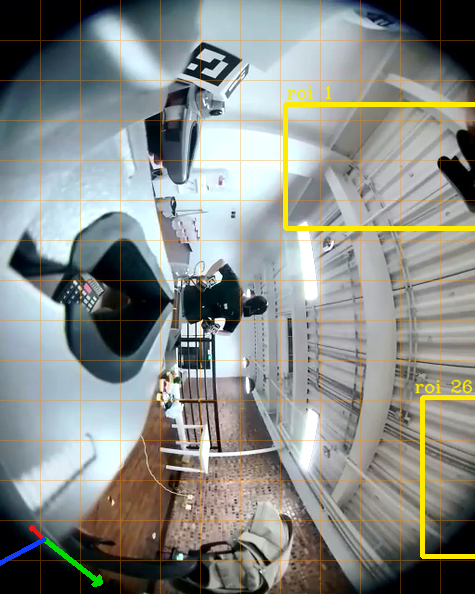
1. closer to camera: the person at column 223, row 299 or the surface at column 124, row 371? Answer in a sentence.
When the person at column 223, row 299 and the surface at column 124, row 371 are compared by distance to the camera, the closer is the surface at column 124, row 371.
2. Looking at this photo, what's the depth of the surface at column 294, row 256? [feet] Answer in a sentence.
The distance between the lens and the surface at column 294, row 256 is 10.3 feet.
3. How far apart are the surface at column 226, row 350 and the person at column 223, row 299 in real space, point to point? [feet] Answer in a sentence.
In the real scene, the surface at column 226, row 350 and the person at column 223, row 299 are separated by 16.4 feet, point to point.
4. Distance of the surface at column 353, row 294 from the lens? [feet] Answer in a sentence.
Along the camera's viewing axis, the surface at column 353, row 294 is 5.5 feet out.
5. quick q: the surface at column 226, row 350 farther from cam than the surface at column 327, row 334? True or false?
true
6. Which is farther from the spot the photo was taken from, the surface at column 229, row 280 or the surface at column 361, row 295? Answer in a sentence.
For the surface at column 229, row 280 versus the surface at column 361, row 295, the deeper object is the surface at column 361, row 295.
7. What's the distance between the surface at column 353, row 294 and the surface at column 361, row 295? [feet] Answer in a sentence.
The vector from the surface at column 353, row 294 to the surface at column 361, row 295 has a length of 0.4 feet.
